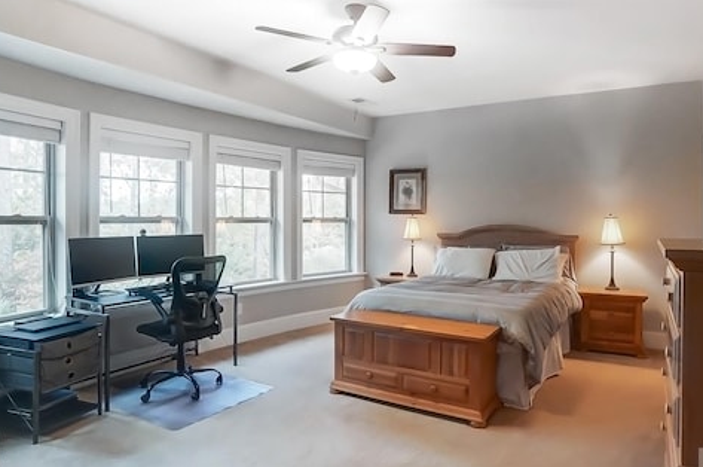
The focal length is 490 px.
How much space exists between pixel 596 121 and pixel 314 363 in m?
3.73

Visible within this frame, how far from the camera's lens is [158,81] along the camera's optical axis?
149 inches

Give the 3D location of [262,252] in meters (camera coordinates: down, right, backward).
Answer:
(0.20, -0.99, -5.52)

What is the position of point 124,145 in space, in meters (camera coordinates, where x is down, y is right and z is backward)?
(-0.75, -1.91, -4.18)

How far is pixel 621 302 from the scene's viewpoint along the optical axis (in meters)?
4.46

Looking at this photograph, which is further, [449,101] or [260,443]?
[449,101]

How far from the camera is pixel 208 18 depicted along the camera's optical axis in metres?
3.26

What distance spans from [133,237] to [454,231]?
11.5 ft

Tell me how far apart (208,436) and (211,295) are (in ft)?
3.71

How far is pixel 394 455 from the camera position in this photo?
2717 millimetres

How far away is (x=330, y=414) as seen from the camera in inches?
130

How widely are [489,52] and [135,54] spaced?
265cm

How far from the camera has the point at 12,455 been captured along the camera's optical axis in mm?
2779

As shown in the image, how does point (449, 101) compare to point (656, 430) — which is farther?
point (449, 101)

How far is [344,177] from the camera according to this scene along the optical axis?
641cm

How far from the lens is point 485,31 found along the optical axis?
3.31 metres

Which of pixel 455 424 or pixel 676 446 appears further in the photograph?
pixel 455 424

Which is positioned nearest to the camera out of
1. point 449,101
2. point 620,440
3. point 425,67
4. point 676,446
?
point 676,446

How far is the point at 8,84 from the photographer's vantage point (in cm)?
340

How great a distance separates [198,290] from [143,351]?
1.17m

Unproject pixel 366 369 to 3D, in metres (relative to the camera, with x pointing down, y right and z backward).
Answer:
(1.00, 0.11, -3.60)

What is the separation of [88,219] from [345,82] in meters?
2.56

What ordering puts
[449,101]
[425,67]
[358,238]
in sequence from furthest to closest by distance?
[358,238], [449,101], [425,67]
